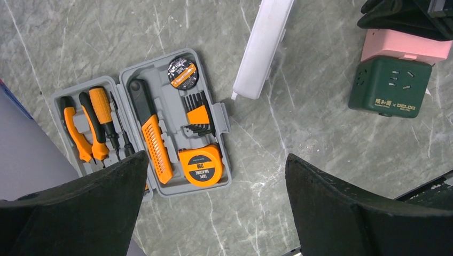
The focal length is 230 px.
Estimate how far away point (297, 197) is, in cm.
12.1
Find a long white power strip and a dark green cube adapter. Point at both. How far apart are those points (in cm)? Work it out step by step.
Long white power strip: pixel (268, 30), depth ≈ 22.9 cm
Dark green cube adapter: pixel (390, 80), depth ≈ 23.8 cm
Difference across the image ≈ 13.8 cm
Depth difference = 23.8 - 22.9 = 0.9 cm
Total distance = √(difference across the image² + depth difference²) = √(13.8² + 0.9²) = 13.8 cm
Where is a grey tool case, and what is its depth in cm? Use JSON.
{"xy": [180, 138], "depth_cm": 34.0}
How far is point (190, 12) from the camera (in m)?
0.314
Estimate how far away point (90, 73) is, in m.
0.360
